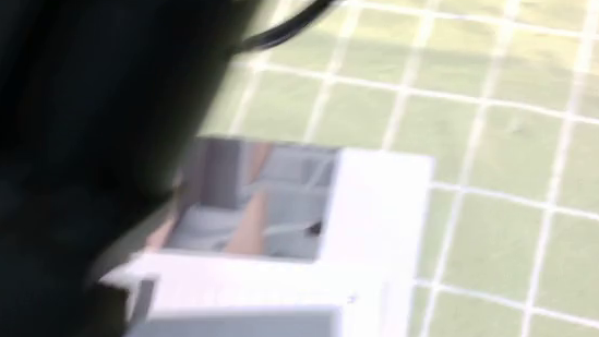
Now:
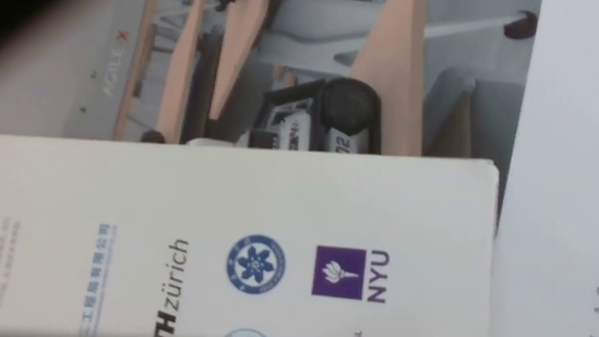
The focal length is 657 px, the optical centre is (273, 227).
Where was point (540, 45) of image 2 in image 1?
[330, 236]
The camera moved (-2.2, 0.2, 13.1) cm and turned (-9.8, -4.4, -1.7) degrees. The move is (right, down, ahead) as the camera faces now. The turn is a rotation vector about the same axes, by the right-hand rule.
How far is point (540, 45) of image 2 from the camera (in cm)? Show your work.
Same point in image 1: (330, 236)
Lens distortion: small
Without the rotation = (330, 236) rotated by (9.8, 4.4, 1.7) degrees = (384, 125)
Parallax in x = 384 − 540 = -156 px
Pixels from centre = 384 − 273 = 111 px
Depth = (focal length × move right − pixels from centre × move ahead) ÷ parallax = (657 × (-2.2) − 111 × 13.1) ÷ (-156) = (-1445.4 − 1454.1) ÷ (-156) = -2899.5 ÷ (-156) = 18.6 cm
